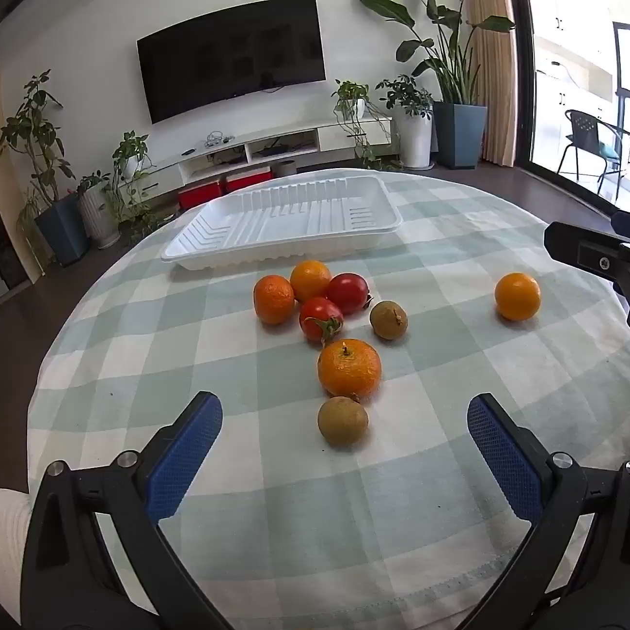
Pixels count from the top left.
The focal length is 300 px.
How wide is the small brown round fruit at 386,318 from the gripper's point of view in cm?
2.8 cm.
Which of the two, the small round yellow-brown fruit at 343,420 or the small brown round fruit at 386,318, is further from the camera?
The small brown round fruit.
Which of the white ridged tray at 341,215 and the red tomato at 349,291 is at the greater distance from the camera?
The white ridged tray.
